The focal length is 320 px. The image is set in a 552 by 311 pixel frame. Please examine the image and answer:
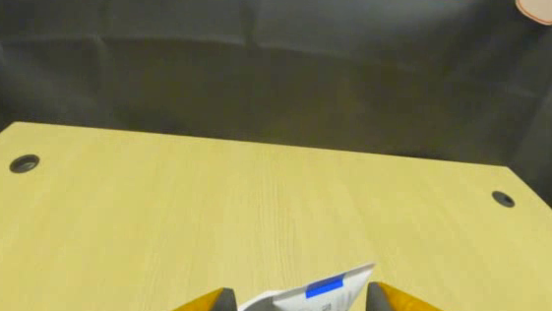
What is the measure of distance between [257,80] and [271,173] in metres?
0.204

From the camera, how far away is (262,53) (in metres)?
0.542

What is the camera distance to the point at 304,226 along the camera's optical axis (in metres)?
0.401

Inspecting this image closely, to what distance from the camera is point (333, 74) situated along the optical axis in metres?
0.558

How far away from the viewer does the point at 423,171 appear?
57.7 centimetres

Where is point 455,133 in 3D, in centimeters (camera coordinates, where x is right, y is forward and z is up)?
(38.9, 60.6, 5.7)

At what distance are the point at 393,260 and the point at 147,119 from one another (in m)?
0.540

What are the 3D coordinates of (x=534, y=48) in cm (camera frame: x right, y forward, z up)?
(53.9, 46.0, 26.3)

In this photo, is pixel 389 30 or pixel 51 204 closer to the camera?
pixel 51 204

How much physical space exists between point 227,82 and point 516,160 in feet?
2.349

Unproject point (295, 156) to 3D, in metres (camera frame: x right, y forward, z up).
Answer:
(0.035, 0.561, -0.003)

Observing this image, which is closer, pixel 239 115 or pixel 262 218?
pixel 262 218

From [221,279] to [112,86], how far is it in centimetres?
48.8

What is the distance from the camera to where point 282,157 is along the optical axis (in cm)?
55.5

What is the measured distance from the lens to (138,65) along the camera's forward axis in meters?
0.547

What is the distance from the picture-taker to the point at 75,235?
1.040ft

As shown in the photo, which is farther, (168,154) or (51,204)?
(168,154)

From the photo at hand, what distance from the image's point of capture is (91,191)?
39.1 cm

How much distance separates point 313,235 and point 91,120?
21.65 inches

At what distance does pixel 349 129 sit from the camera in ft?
2.017

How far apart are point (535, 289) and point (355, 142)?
1.540 ft
